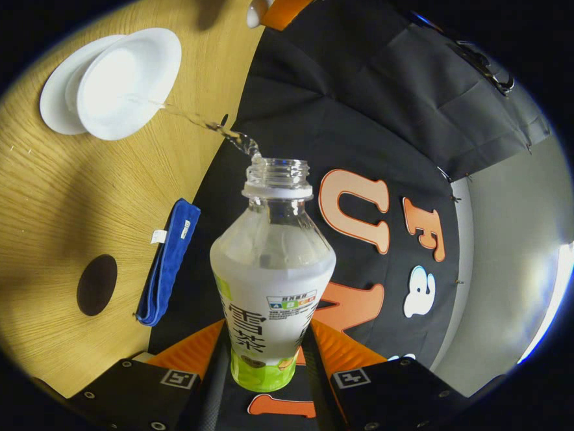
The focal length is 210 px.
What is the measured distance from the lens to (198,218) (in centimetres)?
51.0

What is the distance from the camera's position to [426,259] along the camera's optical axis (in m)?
0.736

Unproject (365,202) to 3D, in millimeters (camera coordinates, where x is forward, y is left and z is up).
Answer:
(695, -277, 54)

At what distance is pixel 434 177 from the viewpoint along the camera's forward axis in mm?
942

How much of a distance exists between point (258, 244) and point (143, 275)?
14.67 inches

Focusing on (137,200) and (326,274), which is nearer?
(326,274)

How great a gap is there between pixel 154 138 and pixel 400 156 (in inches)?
37.25

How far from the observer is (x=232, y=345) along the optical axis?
9.7 centimetres

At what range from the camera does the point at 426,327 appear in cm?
62.3

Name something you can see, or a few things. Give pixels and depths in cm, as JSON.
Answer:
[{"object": "tilted bottle", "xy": [272, 275], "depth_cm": 6.6}]

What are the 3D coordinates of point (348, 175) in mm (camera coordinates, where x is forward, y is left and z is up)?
(702, -217, 159)

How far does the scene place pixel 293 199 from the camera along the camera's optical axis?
77mm

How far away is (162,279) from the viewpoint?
35.1 centimetres

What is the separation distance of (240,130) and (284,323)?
2.185ft

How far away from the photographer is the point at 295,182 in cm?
7.8

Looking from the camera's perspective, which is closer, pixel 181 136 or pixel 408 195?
pixel 181 136

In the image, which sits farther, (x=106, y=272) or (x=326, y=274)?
(x=106, y=272)

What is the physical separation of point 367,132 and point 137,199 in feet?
2.732
